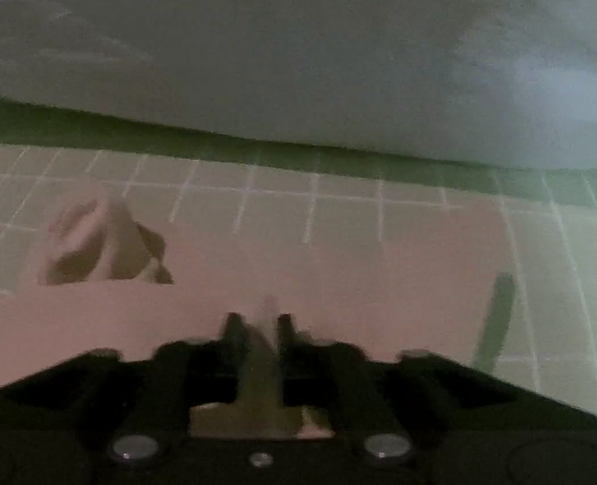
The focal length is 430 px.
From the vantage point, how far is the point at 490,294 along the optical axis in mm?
196

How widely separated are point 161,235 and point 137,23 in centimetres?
10.9

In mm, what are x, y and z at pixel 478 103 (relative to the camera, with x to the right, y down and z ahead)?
(86, -64, 183)

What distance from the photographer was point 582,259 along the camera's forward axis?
0.688 ft

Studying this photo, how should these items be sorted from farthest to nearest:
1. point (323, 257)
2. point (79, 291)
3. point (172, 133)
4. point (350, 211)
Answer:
1. point (172, 133)
2. point (350, 211)
3. point (323, 257)
4. point (79, 291)

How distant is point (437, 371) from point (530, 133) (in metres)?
0.165

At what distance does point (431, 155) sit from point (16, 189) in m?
0.275

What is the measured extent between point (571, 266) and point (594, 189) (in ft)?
0.250

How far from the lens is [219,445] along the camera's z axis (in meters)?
0.056

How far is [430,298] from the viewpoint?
0.613 ft

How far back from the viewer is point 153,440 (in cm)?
5.5

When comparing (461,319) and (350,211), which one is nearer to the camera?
(461,319)

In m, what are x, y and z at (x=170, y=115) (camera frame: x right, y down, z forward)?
(-0.072, -0.072, 0.228)

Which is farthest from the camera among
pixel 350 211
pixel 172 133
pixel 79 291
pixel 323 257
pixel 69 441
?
pixel 172 133

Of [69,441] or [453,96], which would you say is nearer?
[69,441]

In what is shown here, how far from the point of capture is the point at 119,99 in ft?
0.725

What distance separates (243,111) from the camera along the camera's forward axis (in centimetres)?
21.7

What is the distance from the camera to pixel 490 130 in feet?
0.647

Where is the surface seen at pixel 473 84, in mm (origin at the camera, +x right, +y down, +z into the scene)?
(80, -70, 173)

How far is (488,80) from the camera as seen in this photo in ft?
0.555

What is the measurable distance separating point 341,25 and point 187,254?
125mm

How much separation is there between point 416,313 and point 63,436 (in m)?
0.155

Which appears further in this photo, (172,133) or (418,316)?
(172,133)
